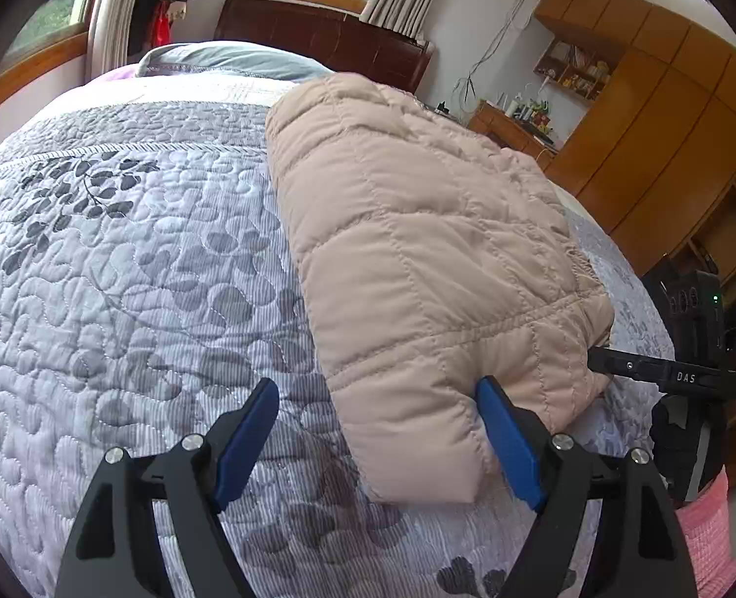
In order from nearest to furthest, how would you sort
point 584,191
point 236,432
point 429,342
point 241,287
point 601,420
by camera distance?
point 236,432 < point 429,342 < point 241,287 < point 601,420 < point 584,191

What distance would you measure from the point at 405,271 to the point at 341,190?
0.06m

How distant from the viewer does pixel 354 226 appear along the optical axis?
13.2cm

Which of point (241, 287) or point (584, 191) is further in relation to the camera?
point (584, 191)

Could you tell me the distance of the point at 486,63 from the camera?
208.6cm

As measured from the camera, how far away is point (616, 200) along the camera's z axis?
4.239 ft

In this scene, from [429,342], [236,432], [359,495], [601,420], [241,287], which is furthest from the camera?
[601,420]

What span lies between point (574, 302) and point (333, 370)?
142 millimetres

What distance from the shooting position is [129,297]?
0.14m

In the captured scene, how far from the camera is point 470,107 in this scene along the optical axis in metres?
2.46

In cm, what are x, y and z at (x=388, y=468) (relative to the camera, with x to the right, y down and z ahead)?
(0.7, 6.3, 10.1)

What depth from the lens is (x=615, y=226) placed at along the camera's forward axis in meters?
1.32

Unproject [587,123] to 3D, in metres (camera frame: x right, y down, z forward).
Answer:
(1.477, -1.211, 1.392)

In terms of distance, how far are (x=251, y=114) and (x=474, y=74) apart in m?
2.90

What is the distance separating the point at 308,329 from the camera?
0.18 metres

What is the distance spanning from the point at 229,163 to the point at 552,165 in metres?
2.25

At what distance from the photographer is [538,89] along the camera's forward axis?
87.42 inches

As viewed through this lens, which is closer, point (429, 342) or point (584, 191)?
point (429, 342)

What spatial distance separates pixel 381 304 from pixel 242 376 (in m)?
0.09

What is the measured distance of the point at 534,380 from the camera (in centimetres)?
12.1

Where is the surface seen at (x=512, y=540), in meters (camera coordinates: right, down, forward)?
(0.090, 0.151, 0.129)

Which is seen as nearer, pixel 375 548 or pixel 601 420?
pixel 375 548

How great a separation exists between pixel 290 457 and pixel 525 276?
0.14 metres
